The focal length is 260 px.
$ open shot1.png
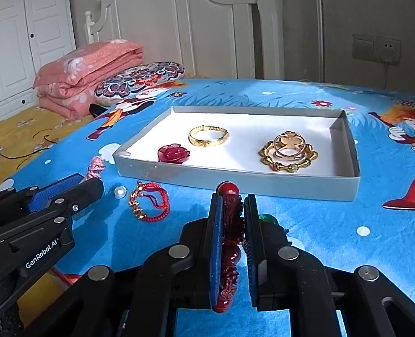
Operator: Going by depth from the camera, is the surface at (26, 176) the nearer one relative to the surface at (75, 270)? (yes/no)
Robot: no
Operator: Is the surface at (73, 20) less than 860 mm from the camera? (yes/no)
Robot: no
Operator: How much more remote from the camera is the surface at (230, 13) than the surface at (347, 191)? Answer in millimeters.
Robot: 662
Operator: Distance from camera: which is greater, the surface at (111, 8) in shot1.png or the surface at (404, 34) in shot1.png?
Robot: surface at (111, 8) in shot1.png
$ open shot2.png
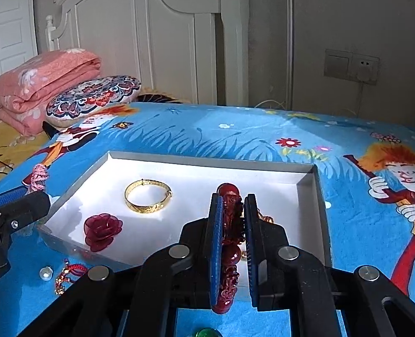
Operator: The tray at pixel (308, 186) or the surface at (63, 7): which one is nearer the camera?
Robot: tray at pixel (308, 186)
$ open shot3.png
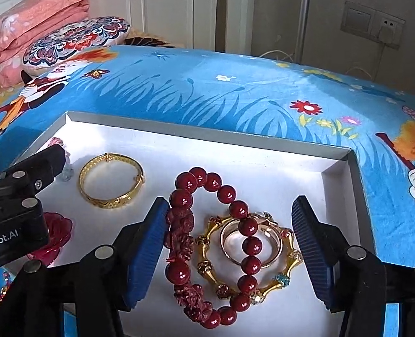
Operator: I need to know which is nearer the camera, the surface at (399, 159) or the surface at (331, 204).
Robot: surface at (331, 204)
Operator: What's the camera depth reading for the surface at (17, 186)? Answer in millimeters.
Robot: 97
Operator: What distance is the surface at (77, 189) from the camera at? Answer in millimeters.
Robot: 211
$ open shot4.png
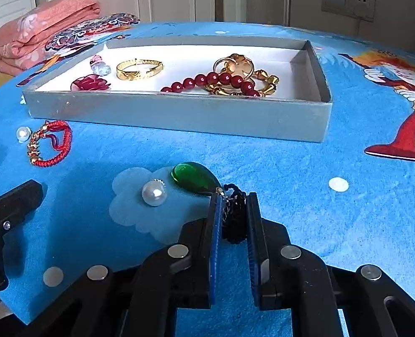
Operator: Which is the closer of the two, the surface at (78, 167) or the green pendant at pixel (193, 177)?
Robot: green pendant at pixel (193, 177)
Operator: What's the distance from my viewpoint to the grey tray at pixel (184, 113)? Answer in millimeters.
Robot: 180
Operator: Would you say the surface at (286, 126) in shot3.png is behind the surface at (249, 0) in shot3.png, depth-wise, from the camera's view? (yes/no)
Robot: no
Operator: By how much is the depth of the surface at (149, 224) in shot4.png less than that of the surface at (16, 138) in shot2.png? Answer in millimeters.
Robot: 823
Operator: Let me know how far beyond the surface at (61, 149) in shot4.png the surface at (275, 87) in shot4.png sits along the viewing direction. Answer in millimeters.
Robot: 31
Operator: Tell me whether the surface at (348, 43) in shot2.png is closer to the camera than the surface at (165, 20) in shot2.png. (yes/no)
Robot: yes
